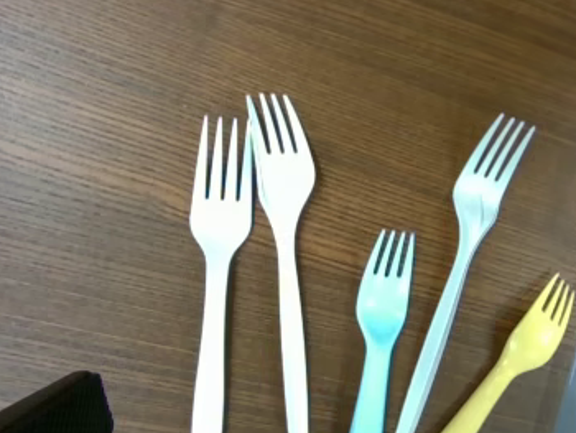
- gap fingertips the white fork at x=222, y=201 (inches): 6.5
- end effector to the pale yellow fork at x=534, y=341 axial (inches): 5.7
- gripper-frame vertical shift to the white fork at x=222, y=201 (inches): 1.2 down
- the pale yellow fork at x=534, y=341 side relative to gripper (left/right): right
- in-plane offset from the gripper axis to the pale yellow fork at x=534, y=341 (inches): 3.4 right, 4.3 down
